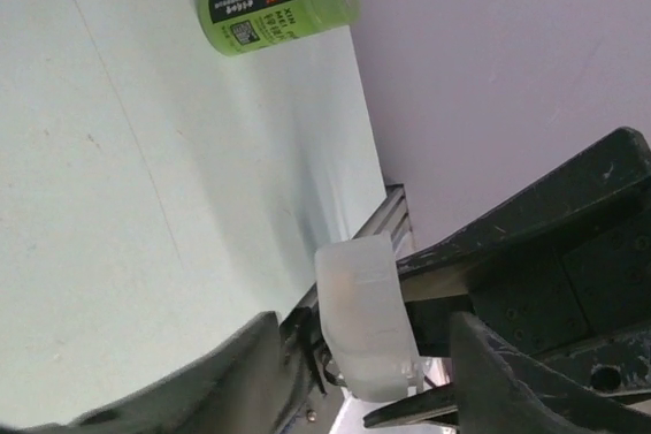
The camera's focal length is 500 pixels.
From the viewpoint of this photo, the green bottle is 343 mm away.
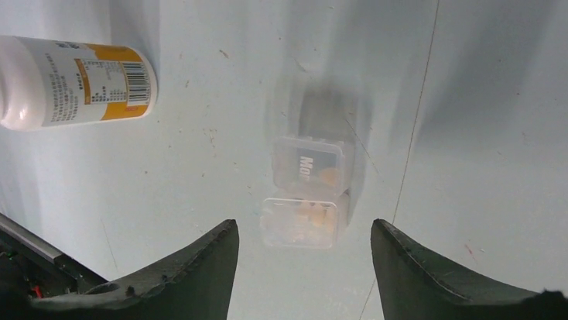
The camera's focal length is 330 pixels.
From the viewpoint of this photo, the white pill bottle is 175 mm away.
